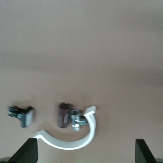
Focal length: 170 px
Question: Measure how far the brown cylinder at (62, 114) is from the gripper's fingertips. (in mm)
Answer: 251 mm

